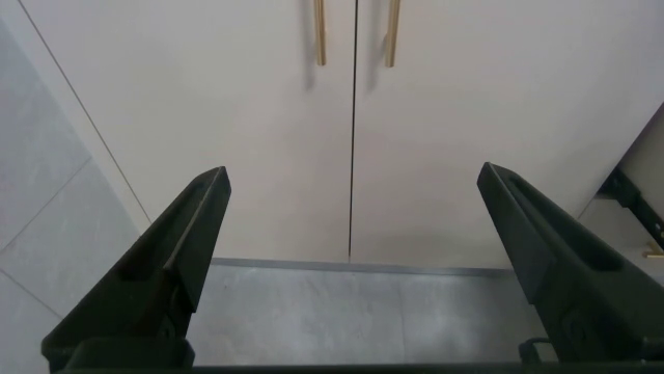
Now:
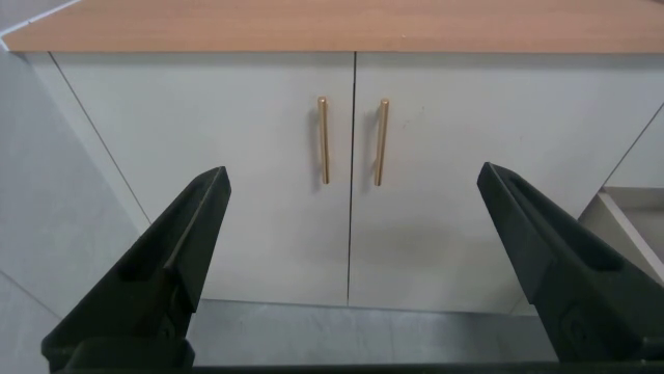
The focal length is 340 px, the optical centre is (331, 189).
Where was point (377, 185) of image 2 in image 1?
[388, 67]
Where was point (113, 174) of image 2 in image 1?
[54, 68]
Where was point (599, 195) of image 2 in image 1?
out of view
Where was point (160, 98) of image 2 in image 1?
out of view
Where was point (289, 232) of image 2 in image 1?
[278, 153]
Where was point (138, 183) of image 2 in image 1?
[87, 83]
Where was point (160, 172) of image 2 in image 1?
[113, 65]
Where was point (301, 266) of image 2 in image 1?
[293, 205]
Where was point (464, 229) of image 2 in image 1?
[495, 143]
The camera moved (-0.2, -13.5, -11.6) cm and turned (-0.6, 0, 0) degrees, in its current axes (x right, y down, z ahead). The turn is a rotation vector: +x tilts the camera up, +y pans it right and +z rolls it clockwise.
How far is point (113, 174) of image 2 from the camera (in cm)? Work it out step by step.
In image 1: (54, 68)
Lens distortion: small
Without the rotation = (54, 68) rotated by (0.6, 0, 0) degrees = (53, 64)
Parallax in y = 64 - 174 = -110 px
Pixels from centre = 64 - 189 = -125 px
Depth = (focal length * move down - pixels from centre * move ahead) / parallax = (340 * (-13.5) - (-125) * (-11.6)) / (-110) = (-4590 - 1450) / (-110) = -6040 / (-110) = 54.9 cm
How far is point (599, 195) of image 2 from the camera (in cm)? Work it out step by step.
In image 1: out of view, so can't triangulate
Estimated depth ≈ 51.2 cm
